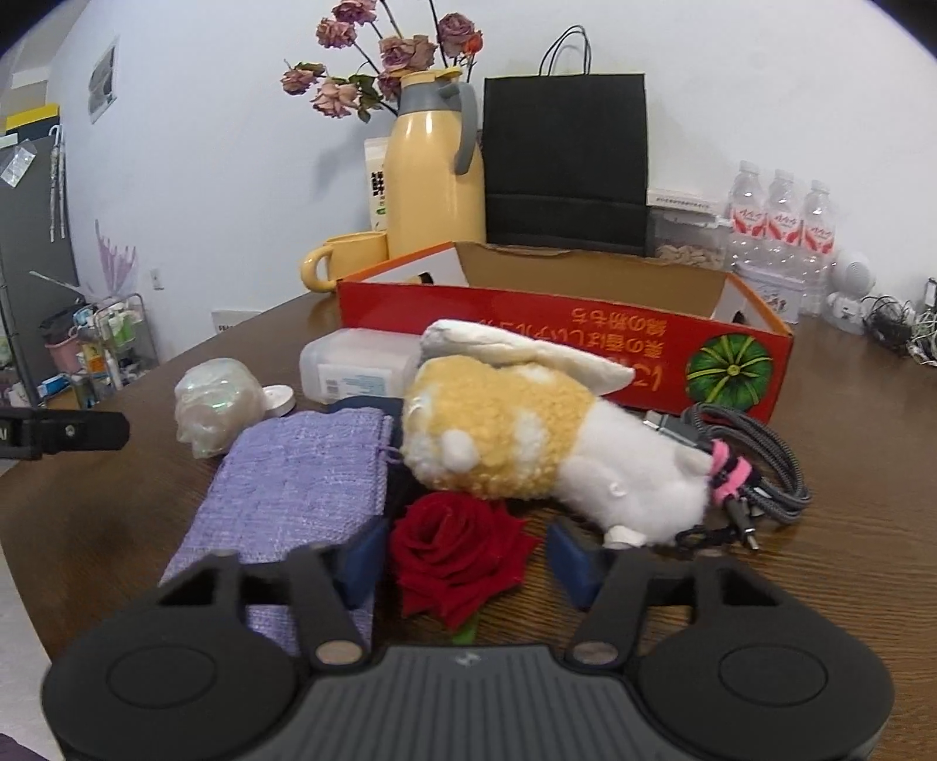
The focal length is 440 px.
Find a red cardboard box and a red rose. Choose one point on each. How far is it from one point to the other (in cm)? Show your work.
Red cardboard box: at (625, 336), depth ~ 25.7 cm
Red rose: at (460, 555), depth ~ 14.7 cm
Gap across the image ~ 14.2 cm
Depth gap = 25.7 - 14.7 = 11.0 cm
Straight-line distance = sqrt(gap across the image**2 + depth gap**2) = sqrt(14.2**2 + 11.0**2) = 18.0 cm
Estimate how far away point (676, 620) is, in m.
0.139
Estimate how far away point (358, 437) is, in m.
0.193
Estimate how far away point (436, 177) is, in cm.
49.0
